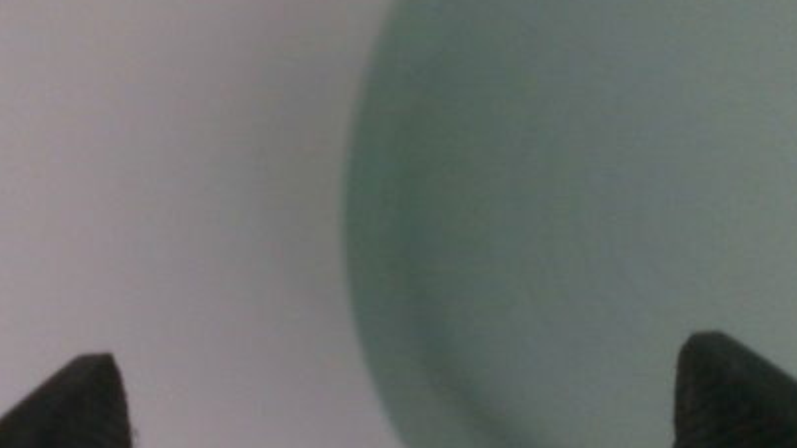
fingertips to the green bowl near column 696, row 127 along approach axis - 10.0 centimetres
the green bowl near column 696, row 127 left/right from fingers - 7.0 centimetres to the right
